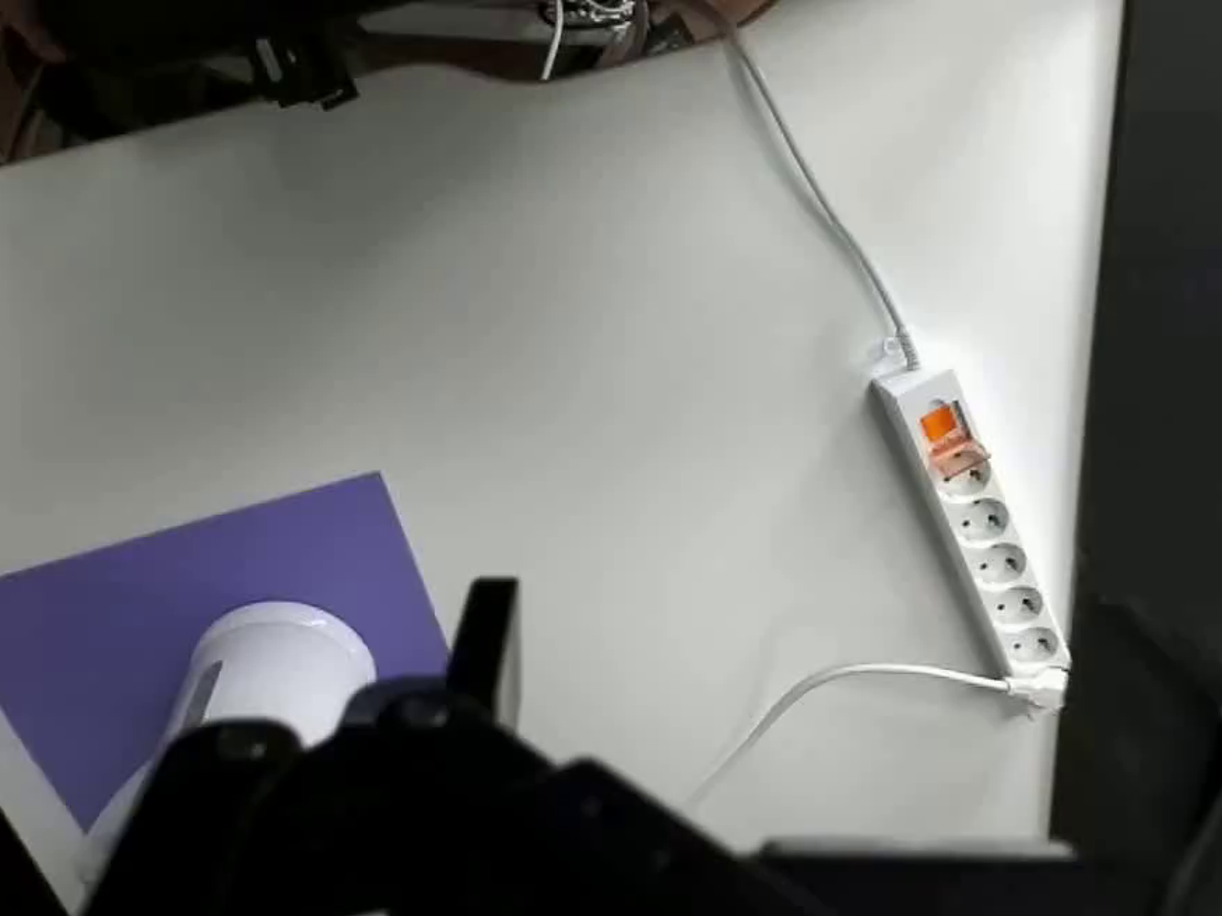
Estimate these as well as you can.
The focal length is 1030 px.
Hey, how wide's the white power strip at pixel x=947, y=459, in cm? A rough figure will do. 5 centimeters
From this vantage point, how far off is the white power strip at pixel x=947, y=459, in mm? 745 millimeters
